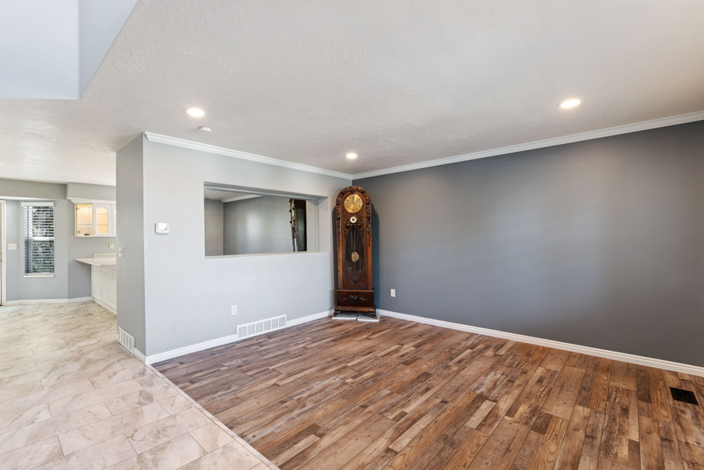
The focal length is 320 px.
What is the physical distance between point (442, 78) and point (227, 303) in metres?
3.19

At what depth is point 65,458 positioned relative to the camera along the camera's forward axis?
176 centimetres

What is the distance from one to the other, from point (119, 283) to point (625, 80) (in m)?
5.06

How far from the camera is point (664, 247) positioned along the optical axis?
122 inches

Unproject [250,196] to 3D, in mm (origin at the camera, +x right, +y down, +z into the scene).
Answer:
(-2162, -814, 6734)

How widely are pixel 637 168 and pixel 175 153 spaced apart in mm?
4625

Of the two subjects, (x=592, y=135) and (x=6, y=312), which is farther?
(x=6, y=312)

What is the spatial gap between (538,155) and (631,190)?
914 mm

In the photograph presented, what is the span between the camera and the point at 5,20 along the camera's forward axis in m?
2.34

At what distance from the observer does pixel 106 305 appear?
5.51 metres

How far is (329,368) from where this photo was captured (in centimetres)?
302

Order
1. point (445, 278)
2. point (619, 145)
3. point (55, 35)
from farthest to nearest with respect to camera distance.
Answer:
point (445, 278), point (619, 145), point (55, 35)

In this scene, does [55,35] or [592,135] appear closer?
[55,35]

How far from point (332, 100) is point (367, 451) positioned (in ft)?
7.80

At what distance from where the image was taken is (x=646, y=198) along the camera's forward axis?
10.5 ft

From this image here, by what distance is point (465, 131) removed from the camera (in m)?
3.26

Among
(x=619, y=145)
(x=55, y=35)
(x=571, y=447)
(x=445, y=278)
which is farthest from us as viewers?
(x=445, y=278)

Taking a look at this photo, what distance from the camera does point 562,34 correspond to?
1741 millimetres

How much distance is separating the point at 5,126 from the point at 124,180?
39.1 inches

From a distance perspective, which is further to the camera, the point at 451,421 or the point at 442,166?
the point at 442,166

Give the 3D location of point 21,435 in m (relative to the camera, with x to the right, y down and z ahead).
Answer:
(-2.11, 1.28, 1.96)

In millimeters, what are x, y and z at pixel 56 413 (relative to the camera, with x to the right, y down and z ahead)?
(-2121, 1277, 2215)

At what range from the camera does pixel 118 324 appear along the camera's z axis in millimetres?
3752
